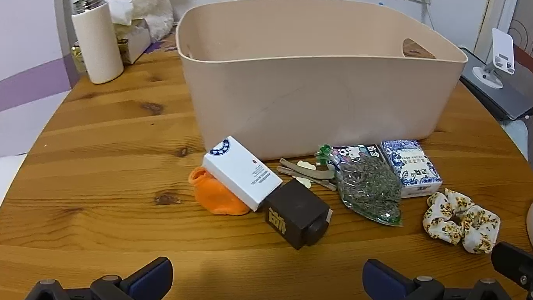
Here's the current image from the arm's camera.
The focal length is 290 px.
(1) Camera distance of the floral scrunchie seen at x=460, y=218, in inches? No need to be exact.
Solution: 9 in
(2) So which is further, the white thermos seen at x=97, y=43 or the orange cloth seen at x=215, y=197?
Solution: the white thermos
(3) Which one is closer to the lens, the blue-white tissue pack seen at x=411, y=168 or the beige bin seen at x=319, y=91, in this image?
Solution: the beige bin
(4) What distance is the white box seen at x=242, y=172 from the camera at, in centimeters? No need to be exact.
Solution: 23 cm
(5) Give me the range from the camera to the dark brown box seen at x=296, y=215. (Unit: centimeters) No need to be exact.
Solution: 21 cm
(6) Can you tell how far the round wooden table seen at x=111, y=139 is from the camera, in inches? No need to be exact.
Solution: 12 in
